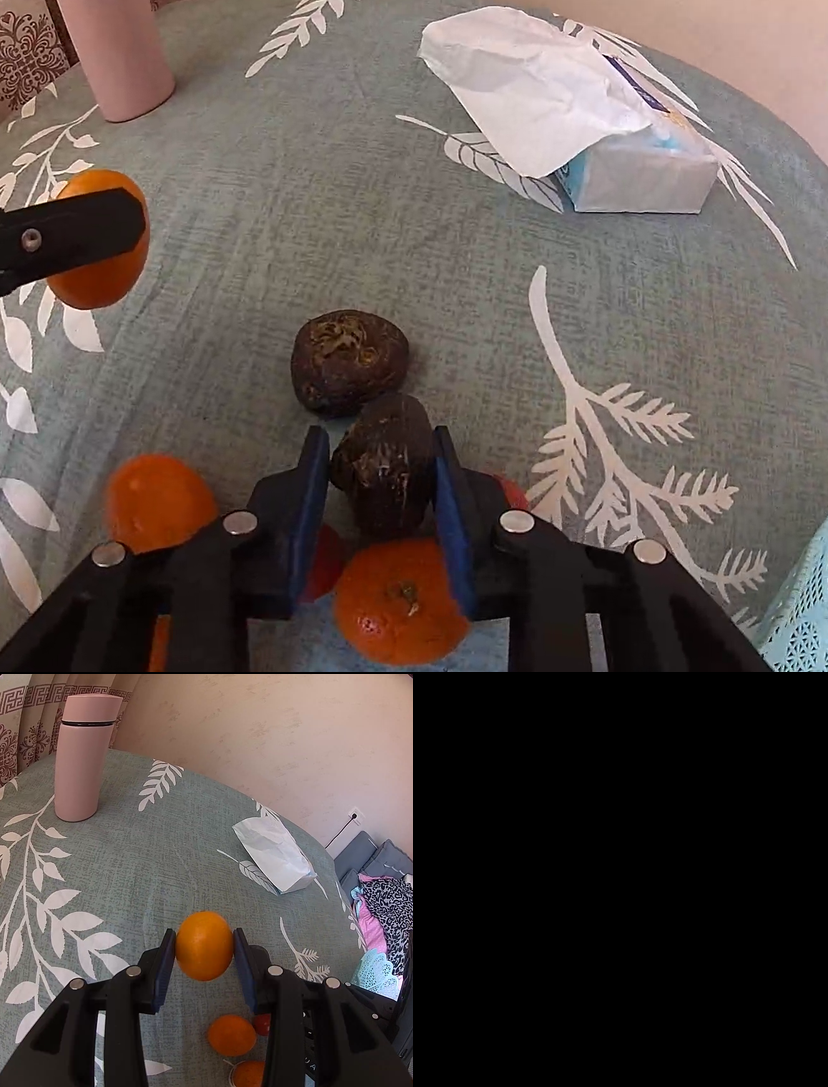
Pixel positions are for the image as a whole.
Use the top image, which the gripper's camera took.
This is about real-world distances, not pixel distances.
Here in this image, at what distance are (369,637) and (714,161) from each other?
0.844ft

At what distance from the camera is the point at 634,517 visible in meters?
0.134

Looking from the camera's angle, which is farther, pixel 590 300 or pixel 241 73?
pixel 241 73

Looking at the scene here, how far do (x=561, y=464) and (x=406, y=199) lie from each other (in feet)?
0.442

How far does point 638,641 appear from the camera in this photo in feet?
0.160

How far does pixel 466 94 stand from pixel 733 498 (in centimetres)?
23.3

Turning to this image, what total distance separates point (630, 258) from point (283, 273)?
0.160 meters

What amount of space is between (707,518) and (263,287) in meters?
0.205

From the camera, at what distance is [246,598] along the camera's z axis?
0.195ft

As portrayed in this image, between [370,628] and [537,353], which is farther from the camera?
[537,353]

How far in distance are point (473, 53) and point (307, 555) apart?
0.226 meters

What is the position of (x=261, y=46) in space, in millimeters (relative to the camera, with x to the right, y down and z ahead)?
(-120, -240, 290)

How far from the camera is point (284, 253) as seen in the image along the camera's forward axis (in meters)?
0.184

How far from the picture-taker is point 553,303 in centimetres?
17.7

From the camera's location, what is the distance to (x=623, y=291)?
0.182m

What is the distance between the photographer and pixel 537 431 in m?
0.150

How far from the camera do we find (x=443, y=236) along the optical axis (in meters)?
0.190

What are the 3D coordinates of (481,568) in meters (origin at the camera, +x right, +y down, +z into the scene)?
(0.012, 0.040, 0.068)

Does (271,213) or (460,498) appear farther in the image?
(271,213)

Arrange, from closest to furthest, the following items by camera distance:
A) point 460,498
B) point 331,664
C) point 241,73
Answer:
point 460,498, point 331,664, point 241,73

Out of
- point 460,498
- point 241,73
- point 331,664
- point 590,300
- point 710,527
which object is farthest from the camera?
point 241,73

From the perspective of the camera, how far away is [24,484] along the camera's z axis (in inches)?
4.78

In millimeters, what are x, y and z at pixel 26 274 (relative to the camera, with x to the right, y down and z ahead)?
(-89, -14, 72)
